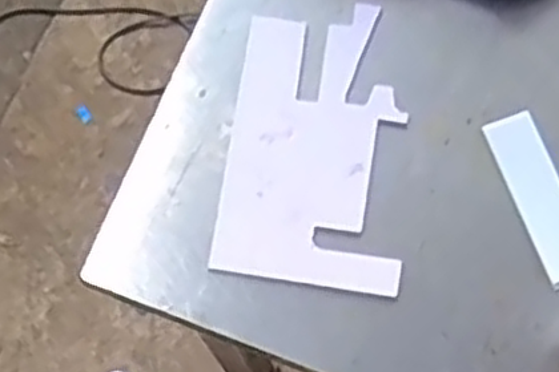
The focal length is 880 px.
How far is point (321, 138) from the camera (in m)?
0.669
